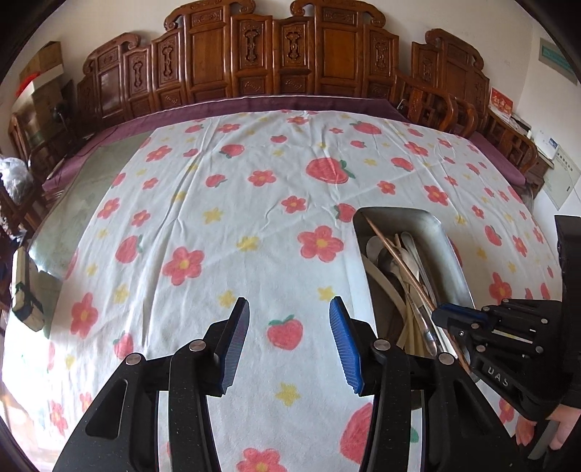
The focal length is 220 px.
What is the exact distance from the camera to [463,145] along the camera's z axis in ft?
1.718

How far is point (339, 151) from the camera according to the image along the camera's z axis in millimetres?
404

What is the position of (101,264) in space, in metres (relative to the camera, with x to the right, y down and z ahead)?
(-0.283, 0.025, 0.247)

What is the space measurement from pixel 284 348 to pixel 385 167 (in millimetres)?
363

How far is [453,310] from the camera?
0.487ft

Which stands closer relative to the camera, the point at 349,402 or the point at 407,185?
the point at 349,402

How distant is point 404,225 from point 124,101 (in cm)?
158.6

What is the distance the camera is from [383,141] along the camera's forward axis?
1.481 feet

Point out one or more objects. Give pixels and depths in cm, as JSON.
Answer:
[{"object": "flowered cloth", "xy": [236, 203], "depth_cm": 31.4}, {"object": "tray", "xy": [435, 232], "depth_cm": 23.4}]

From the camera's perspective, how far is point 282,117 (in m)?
0.505

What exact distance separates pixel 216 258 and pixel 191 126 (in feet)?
1.471

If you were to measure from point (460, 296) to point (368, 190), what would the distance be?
0.709 ft

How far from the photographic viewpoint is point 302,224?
0.290 m

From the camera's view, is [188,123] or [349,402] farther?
[188,123]

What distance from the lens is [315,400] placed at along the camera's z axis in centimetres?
16.9

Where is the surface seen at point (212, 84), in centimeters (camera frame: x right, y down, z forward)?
(-41.9, -87.9, 91.7)

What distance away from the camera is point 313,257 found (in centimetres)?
26.1

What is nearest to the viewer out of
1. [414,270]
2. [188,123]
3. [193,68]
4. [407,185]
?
[414,270]
